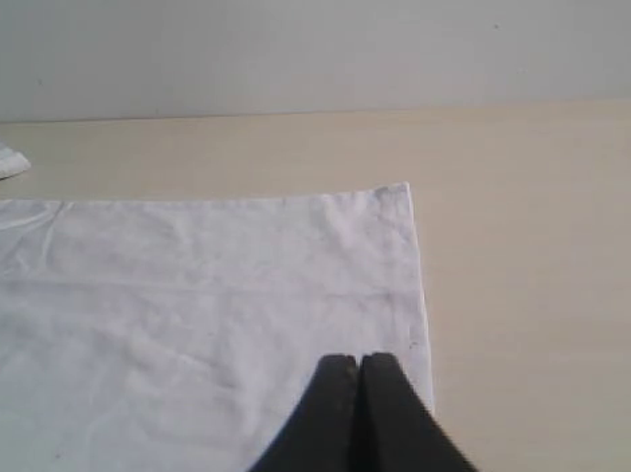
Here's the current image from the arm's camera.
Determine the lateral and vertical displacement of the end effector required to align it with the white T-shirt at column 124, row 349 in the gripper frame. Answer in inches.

Left: 5.3 inches; down: 5.4 inches

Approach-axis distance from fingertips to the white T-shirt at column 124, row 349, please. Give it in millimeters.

Around 247 millimeters

